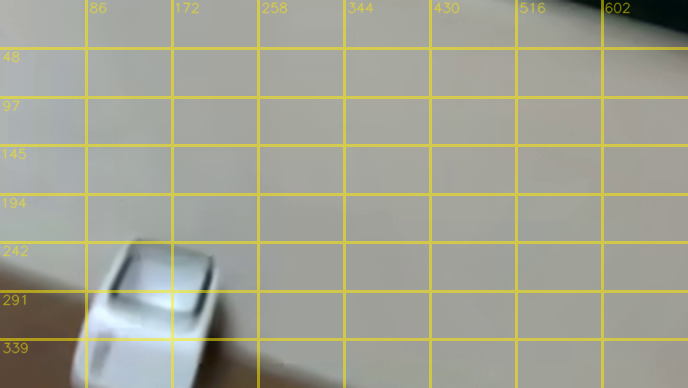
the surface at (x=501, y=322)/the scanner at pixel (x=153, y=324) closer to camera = the scanner at pixel (x=153, y=324)
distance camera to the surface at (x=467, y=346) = 62.8 centimetres
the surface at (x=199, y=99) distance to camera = 63.7 centimetres
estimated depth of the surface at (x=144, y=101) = 64.8 centimetres
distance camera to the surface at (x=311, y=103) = 61.7 centimetres
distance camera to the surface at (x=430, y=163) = 60.5 centimetres
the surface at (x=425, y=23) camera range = 58.7 centimetres
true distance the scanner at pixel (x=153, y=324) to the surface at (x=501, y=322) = 28.8 centimetres
